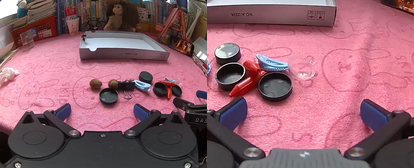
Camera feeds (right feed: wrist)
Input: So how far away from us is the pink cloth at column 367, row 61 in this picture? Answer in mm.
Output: I'd estimate 220 mm.
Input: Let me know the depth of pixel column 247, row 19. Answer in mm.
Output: About 270 mm.
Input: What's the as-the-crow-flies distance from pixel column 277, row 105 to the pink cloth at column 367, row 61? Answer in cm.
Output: approx 12.6 cm
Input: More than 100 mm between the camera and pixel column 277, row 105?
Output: yep
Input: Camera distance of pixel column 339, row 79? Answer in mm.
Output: 194 mm.
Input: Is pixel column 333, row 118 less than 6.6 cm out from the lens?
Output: nope
